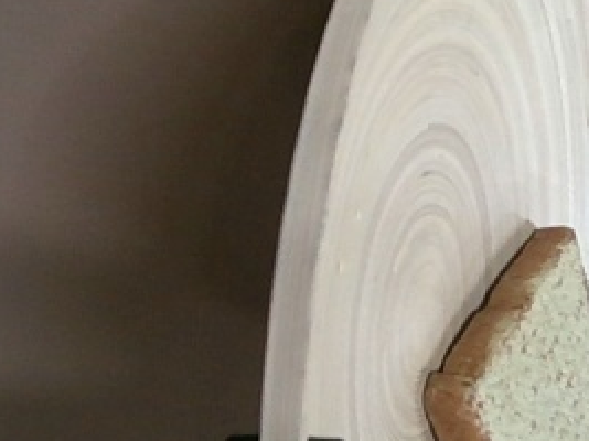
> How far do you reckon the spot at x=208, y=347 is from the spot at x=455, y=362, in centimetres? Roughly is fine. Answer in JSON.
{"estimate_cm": 9}
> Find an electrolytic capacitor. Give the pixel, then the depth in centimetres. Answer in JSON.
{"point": null, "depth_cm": null}
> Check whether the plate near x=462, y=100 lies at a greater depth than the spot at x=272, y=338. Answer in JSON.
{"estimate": true}
